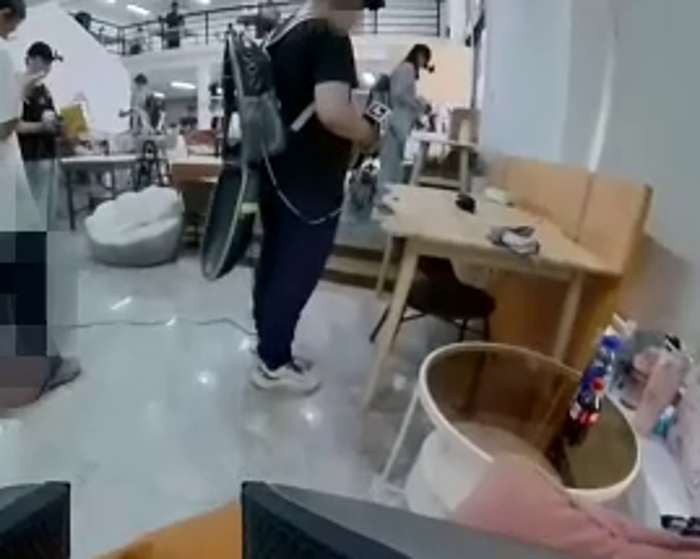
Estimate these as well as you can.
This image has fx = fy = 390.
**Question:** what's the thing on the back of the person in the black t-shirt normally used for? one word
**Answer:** carrying

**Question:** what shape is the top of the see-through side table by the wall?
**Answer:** round, like a circle

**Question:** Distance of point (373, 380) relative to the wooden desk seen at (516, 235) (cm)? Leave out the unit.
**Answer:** 72

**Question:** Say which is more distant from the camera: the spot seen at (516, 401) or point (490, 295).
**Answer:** point (490, 295)

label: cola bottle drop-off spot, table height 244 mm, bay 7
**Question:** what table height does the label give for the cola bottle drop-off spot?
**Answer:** the label gives a table height of 244 mm.

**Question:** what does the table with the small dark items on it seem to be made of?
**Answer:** light-coloured wood

